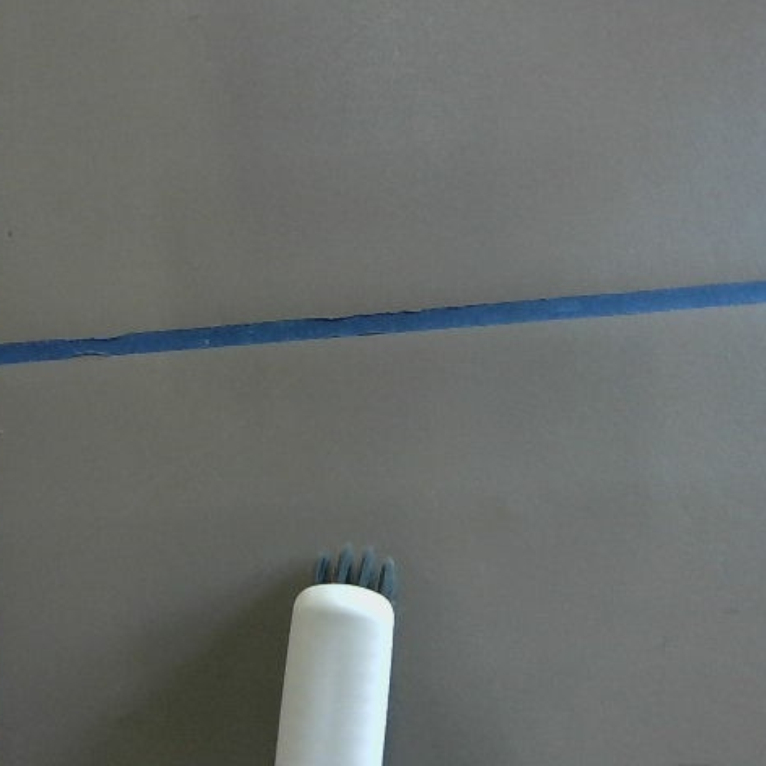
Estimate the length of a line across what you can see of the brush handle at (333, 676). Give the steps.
Physical size ~ 4.0 cm
Opposite edges: (286, 672), (387, 682)
Size in pixels = sqrt((387 - 286)**2 + (682 - 672)**2) = 101 px
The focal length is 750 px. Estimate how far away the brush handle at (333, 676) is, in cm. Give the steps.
Distance = focal length * physical size / size in pixels = 750 * 4.0 / 101 = 29.7 cm
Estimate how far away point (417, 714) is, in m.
0.33
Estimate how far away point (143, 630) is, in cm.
34.5
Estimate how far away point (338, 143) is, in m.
0.35
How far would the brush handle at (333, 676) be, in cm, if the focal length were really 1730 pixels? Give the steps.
Distance = focal length * physical size / size in pixels = 1730 * 4.0 / 101 = 68.5 cm
